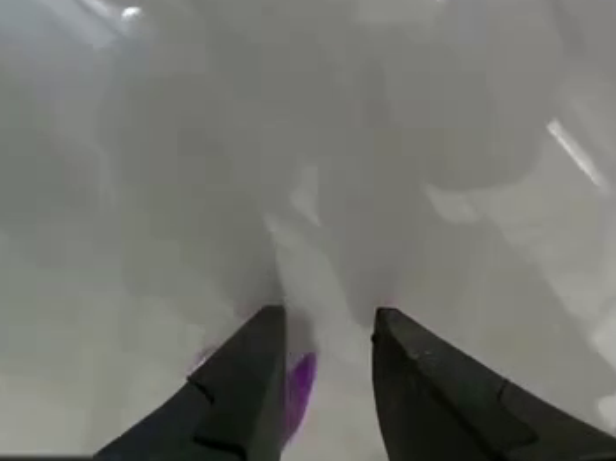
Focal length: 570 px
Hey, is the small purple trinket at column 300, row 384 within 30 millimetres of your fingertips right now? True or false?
True.
